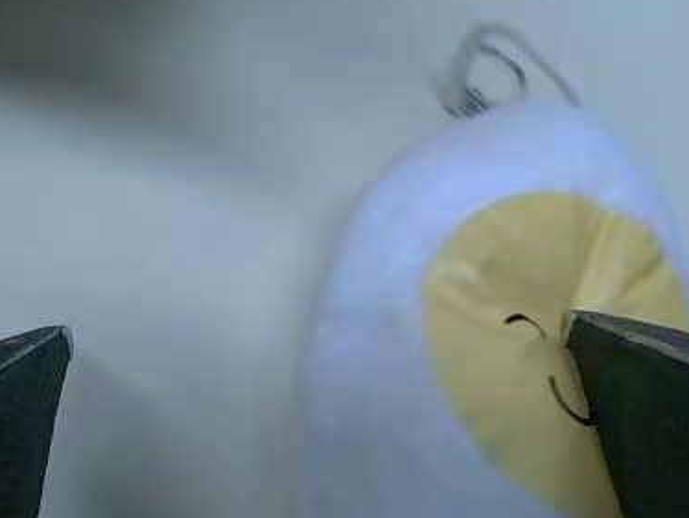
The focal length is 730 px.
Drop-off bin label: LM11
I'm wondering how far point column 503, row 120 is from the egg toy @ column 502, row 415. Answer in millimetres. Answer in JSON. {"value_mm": 49}
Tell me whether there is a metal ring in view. Yes, there is.
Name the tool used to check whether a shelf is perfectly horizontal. A spirit level.
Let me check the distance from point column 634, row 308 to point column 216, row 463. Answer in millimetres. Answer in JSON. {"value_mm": 65}
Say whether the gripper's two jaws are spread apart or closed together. The two jaws are spread apart.
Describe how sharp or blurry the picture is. The picture is rather soft and blurry.
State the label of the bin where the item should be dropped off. The item should go to the bin labelled LM11.
